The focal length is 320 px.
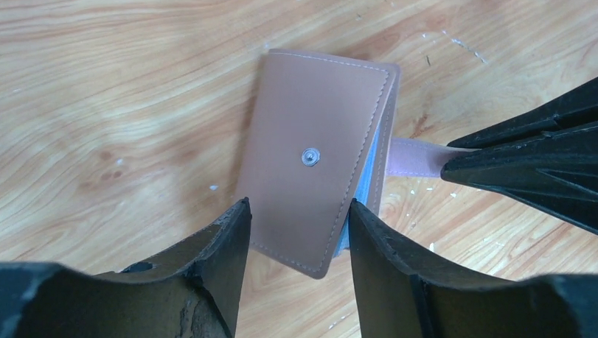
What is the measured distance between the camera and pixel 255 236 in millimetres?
157

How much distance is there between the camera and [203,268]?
0.075m

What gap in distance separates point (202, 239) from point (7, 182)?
0.133 m

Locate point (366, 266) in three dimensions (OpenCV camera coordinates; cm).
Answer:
(2.2, 3.2, 10.5)

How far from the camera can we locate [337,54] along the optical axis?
201 millimetres

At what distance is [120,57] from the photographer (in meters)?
0.169

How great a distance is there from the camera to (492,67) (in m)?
0.234

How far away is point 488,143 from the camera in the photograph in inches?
5.51

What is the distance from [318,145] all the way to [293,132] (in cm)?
1.5

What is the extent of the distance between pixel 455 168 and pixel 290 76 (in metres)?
0.093

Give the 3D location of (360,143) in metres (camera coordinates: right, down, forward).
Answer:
(0.028, -0.011, 0.146)

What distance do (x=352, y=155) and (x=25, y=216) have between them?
167 mm

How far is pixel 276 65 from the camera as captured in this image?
174 millimetres

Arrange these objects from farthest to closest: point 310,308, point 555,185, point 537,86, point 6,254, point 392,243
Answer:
point 537,86 > point 310,308 > point 6,254 > point 555,185 > point 392,243

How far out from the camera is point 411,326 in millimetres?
65

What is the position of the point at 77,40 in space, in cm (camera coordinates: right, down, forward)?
(-11.4, -6.6, 16.3)

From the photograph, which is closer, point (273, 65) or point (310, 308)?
point (273, 65)

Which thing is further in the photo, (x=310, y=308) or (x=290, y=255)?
(x=310, y=308)

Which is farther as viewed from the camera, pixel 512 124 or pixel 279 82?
pixel 279 82

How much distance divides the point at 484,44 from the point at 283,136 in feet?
0.581

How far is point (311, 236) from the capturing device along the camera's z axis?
146mm

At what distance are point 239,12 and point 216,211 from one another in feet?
0.381

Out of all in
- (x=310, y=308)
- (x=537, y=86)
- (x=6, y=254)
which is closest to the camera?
(x=6, y=254)
